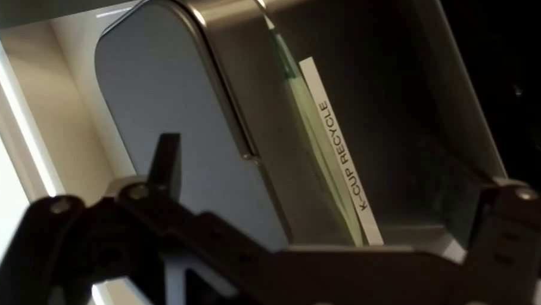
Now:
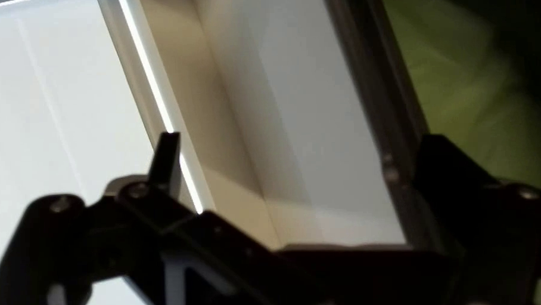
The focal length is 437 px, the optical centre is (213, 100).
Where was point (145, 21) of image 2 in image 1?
[15, 80]
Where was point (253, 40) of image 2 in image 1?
hidden
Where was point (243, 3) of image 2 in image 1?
hidden
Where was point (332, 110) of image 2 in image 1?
hidden
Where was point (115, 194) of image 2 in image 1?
on the gripper
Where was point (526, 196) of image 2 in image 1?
on the gripper
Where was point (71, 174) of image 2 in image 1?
out of view
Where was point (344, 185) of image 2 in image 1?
hidden
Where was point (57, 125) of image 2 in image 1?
out of view
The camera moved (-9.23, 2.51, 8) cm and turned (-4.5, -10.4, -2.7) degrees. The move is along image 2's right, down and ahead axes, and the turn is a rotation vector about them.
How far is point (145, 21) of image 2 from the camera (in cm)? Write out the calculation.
In image 1: (15, 80)
Lens distortion: small
Corrected for the turn = (15, 80) rotated by (4.5, 10.4, 2.7) degrees = (105, 41)
Disparity in x = 105 − 145 = -40 px
Pixels from centre = 105 − 213 = -108 px
Depth = (focal length × move right − pixels from centre × move ahead) / disparity = (437 × (-9.23) − (-108) × 8) / (-40) = (-4033.51 − (-864)) / (-40) = -3169.51 / (-40) = 79.2 cm
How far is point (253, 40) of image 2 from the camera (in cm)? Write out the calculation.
In image 1: hidden, so can't triangulate
Depth ≈ 72.6 cm
